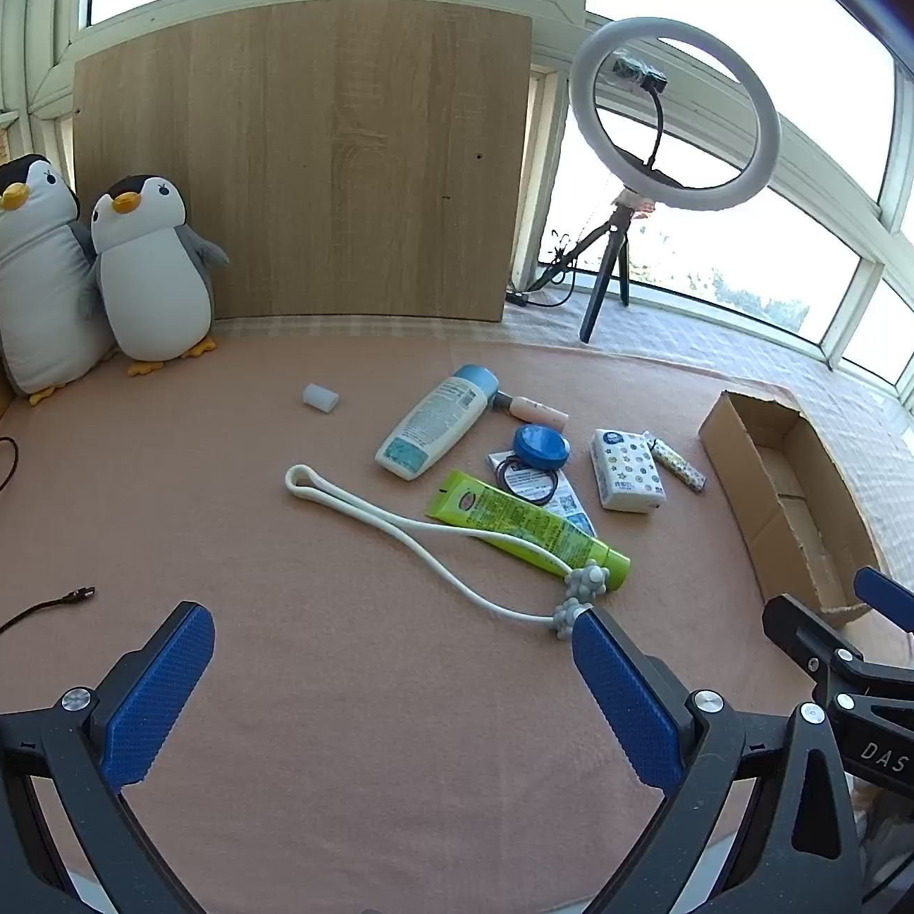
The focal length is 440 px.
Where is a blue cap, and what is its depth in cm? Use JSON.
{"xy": [468, 371], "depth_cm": 39.4}
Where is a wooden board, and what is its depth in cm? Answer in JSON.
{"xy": [342, 145], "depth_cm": 37.1}
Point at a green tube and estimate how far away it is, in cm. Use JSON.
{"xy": [464, 502], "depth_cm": 32.4}
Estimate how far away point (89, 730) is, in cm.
5.6
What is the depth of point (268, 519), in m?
0.316
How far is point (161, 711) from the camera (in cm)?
7.5
